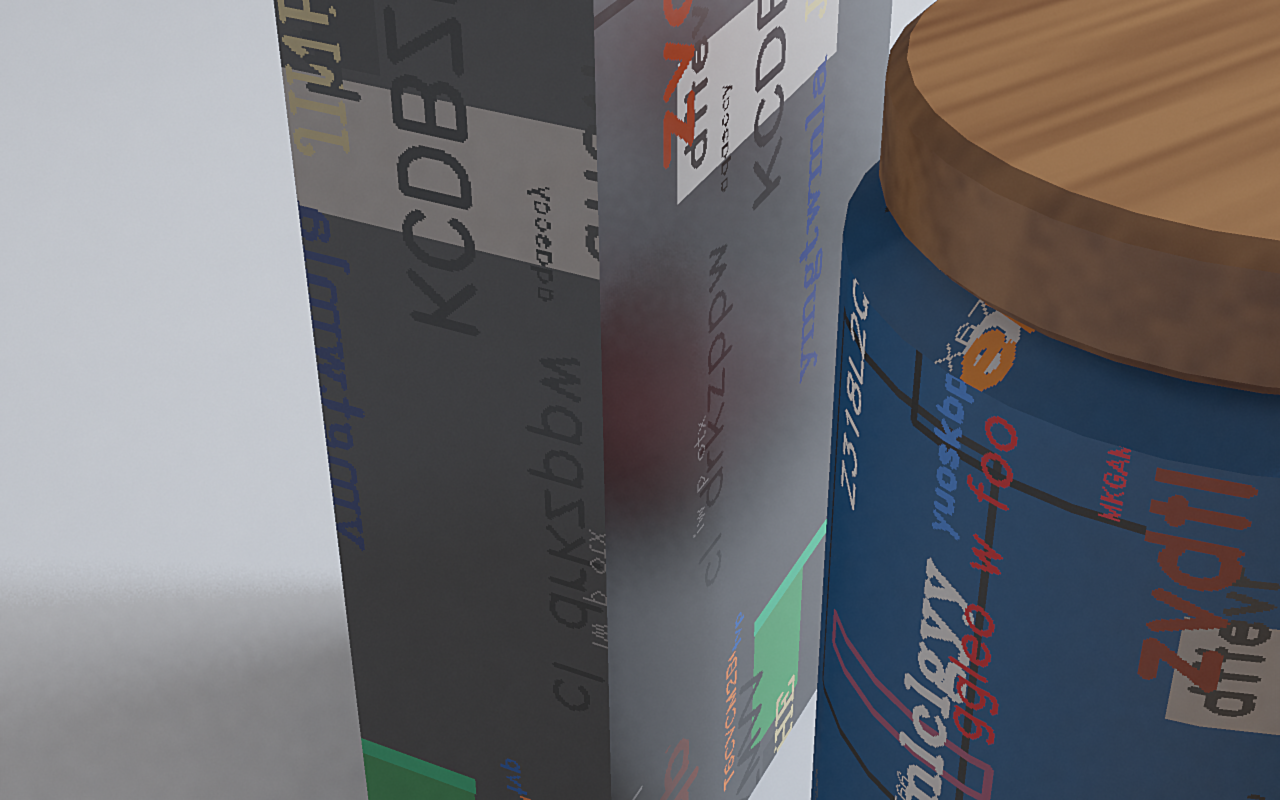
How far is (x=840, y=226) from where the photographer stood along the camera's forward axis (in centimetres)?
28.4

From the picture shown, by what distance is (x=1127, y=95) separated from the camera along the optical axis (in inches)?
7.20

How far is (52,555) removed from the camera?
0.370m

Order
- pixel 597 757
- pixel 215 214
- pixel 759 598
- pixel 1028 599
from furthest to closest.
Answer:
pixel 215 214 > pixel 759 598 > pixel 597 757 > pixel 1028 599

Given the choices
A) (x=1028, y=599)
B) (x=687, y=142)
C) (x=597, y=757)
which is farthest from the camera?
(x=597, y=757)

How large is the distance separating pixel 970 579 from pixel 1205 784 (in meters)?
0.030

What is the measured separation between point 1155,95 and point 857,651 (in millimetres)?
69

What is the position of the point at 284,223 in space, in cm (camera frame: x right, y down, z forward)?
(-9.0, -4.5, 48.5)

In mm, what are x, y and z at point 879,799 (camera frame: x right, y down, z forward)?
(27, 45, 215)

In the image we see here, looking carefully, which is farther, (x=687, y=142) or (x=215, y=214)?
(x=215, y=214)

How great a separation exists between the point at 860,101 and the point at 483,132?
87 millimetres

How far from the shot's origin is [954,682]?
19.5 centimetres

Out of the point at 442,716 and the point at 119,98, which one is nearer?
the point at 442,716

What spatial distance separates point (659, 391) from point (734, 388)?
0.087 feet

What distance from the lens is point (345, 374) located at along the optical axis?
0.775ft

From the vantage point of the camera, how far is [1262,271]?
0.519 ft

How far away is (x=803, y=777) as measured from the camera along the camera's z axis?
0.318 metres

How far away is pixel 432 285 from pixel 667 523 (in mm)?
48

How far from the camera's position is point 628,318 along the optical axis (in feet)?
0.722

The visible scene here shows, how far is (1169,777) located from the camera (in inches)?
7.29

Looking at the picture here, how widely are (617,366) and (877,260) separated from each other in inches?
1.56

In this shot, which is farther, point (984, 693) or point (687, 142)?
point (687, 142)

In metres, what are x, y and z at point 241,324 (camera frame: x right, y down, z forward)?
(-0.093, -0.018, 0.443)
